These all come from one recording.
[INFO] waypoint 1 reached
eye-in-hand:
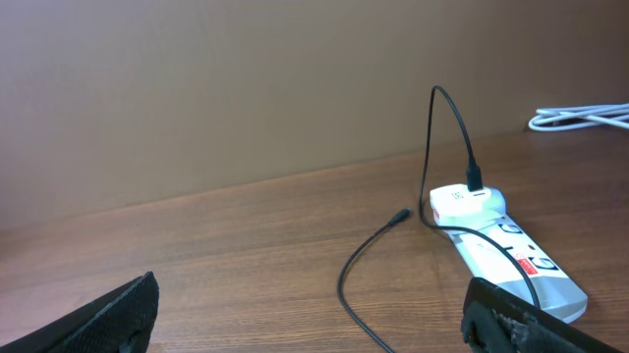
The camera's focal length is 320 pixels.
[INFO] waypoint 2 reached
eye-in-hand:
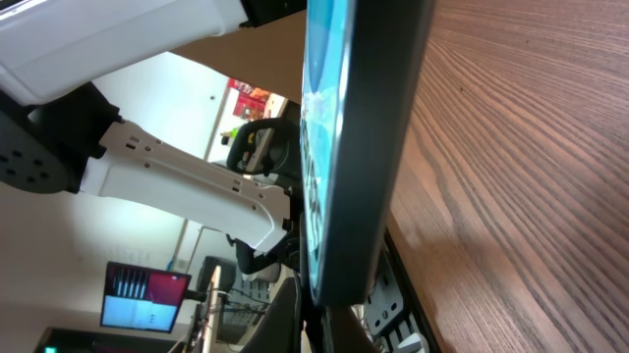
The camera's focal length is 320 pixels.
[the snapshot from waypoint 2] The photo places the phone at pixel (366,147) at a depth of 0.035 m.
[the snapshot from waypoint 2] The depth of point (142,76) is 2.054 m.
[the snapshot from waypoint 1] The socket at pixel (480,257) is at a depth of 0.305 m.
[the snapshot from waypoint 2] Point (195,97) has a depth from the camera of 2.170 m.
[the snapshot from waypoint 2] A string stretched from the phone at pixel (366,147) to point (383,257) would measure 0.382 m.
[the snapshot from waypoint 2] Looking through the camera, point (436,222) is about 0.367 m away.
